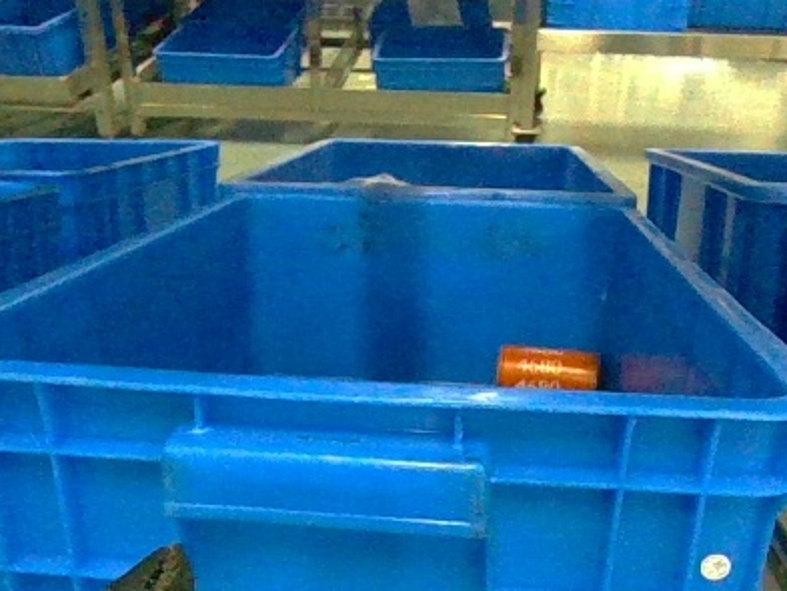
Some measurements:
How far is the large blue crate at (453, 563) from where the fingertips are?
around 18.3 centimeters

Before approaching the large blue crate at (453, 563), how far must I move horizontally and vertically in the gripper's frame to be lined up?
0.1 centimeters to the right and 12.5 centimeters down

